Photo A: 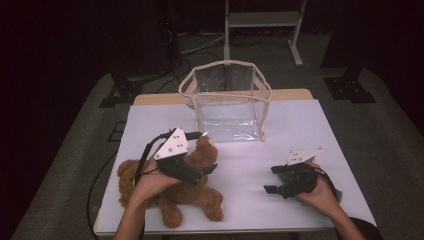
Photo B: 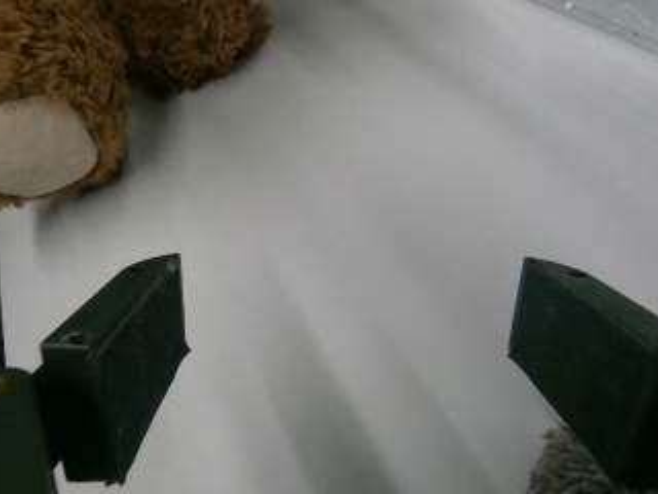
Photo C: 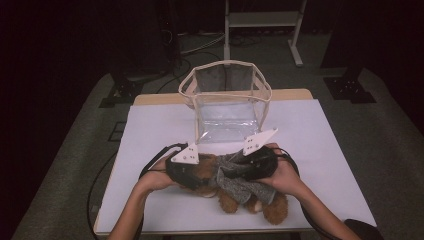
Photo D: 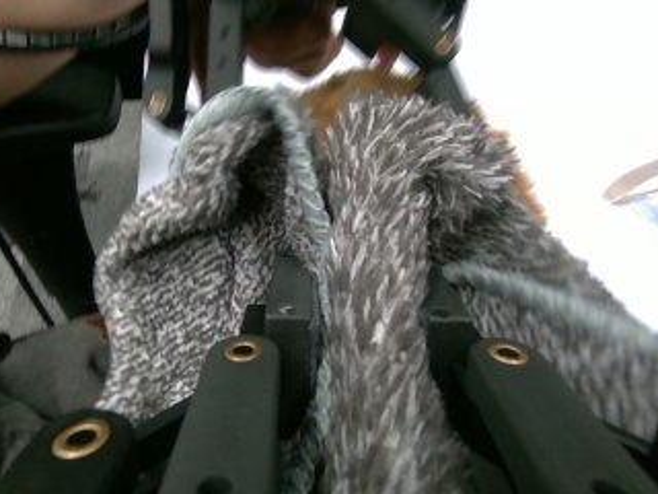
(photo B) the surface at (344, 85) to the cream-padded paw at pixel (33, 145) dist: 144 mm
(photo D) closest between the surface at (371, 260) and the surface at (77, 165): The surface at (371, 260)
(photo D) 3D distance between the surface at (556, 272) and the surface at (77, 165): 1542 mm
